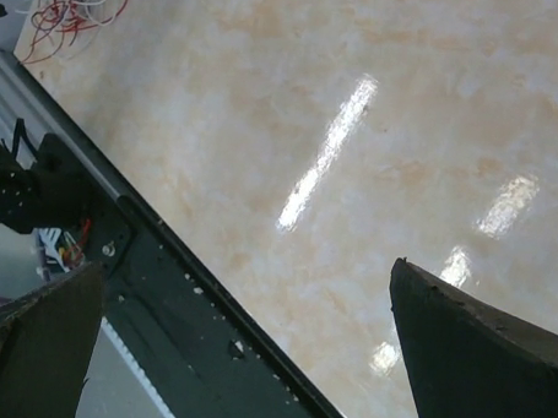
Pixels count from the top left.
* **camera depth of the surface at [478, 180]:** 0.32 m
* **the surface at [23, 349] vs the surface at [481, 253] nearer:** the surface at [23, 349]
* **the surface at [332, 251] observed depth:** 0.37 m
